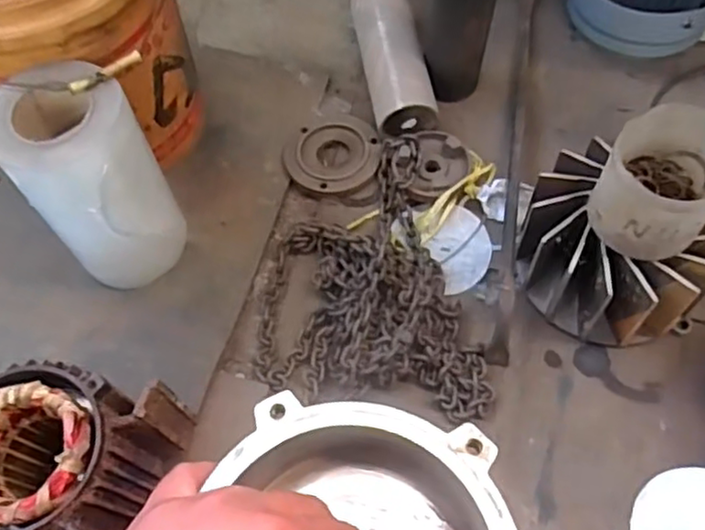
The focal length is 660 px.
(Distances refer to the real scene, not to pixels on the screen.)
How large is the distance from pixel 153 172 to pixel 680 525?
2.224 feet

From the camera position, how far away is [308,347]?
2.556ft

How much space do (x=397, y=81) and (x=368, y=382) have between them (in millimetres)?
411

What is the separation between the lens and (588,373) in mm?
767

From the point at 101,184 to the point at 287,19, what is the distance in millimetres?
562

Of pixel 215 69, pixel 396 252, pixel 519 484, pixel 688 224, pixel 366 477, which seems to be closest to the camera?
pixel 366 477

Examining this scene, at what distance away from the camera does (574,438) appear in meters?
0.731

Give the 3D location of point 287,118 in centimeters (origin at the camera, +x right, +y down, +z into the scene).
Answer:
(-9.3, -21.0, 94.2)

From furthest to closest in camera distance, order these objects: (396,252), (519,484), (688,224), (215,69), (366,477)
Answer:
(215,69) > (396,252) > (519,484) > (688,224) > (366,477)

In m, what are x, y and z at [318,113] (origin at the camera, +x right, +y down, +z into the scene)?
(-0.049, -0.219, 0.953)

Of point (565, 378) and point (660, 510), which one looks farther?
point (565, 378)

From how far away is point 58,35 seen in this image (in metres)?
0.637

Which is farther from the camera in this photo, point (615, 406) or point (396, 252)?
point (396, 252)

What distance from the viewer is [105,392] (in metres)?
0.577

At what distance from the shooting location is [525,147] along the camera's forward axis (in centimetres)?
90.1

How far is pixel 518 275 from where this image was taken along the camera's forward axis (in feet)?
2.680

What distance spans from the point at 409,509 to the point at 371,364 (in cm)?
37.3

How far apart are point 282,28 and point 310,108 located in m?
0.189

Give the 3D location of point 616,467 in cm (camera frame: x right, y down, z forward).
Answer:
(28.8, 22.1, 71.5)

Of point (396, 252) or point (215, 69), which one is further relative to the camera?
point (215, 69)

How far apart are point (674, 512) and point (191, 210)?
2.182 ft

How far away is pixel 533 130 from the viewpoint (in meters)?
0.917

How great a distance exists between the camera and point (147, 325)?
80.7 centimetres
